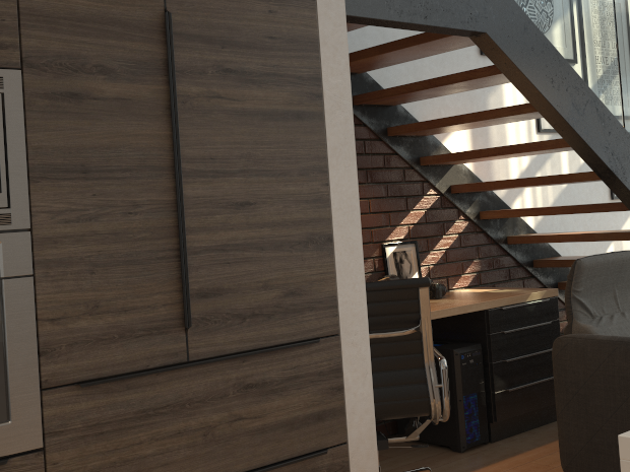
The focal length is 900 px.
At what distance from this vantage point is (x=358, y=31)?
5032 mm

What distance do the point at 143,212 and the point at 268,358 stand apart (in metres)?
0.63

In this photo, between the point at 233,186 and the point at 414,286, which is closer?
the point at 233,186

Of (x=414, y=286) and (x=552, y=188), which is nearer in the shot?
(x=414, y=286)

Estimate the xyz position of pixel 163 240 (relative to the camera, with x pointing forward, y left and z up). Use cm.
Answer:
(266, 44, -1)

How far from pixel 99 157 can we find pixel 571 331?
2417 millimetres

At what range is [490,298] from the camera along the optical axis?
4.85 metres

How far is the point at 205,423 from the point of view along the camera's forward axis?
2.74 metres

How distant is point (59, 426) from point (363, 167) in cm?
290

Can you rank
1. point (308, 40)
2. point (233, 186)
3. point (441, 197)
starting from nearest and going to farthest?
1. point (233, 186)
2. point (308, 40)
3. point (441, 197)

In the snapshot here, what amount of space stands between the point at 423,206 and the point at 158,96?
2902mm

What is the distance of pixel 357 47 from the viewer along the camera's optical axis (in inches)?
198

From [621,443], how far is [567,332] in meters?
2.64

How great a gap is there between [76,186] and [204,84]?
1.74ft

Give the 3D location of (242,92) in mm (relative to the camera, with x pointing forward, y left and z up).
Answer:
(2851, 231, 456)

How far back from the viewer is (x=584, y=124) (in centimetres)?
433

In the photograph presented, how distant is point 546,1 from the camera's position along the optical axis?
4.25 meters

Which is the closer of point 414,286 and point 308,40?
point 308,40

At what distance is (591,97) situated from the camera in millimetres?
4383

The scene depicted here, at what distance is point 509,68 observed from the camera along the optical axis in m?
4.05

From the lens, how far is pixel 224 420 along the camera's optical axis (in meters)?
2.78

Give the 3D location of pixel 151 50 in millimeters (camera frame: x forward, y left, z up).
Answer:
(2649, 482, 550)

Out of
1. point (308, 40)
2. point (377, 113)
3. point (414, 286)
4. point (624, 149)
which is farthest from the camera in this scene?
point (377, 113)
